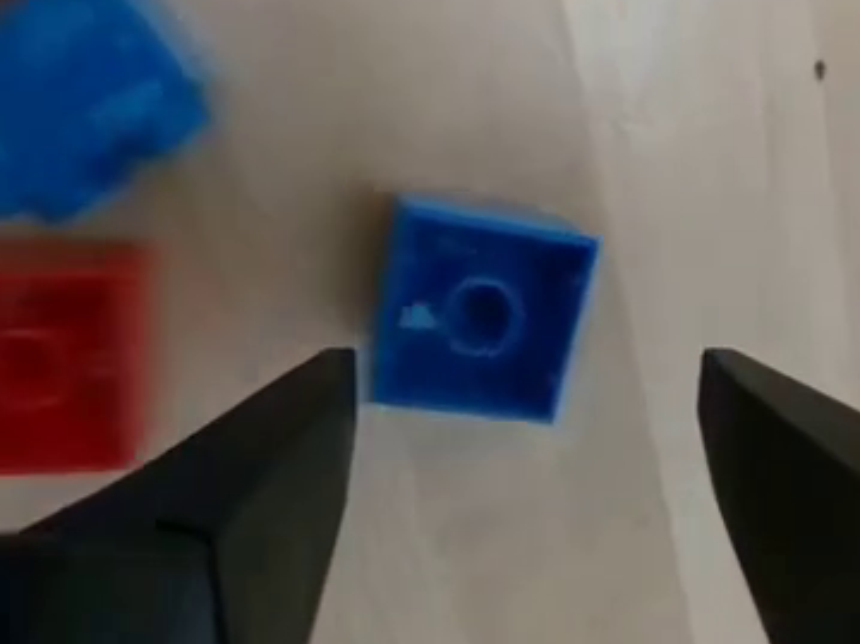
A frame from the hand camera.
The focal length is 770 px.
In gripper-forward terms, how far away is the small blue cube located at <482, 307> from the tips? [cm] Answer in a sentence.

Moving straight along its axis, the tool tip reaches the level of the small blue cube located at <482, 307> after 2.4 centimetres.

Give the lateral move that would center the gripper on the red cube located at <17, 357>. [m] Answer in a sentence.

The sideways correction needed to align the end effector with the red cube located at <17, 357> is 0.077 metres to the left.

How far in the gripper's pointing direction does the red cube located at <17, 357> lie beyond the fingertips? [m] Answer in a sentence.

Moving straight along its axis, the tool tip reaches the level of the red cube located at <17, 357> after 0.007 metres.

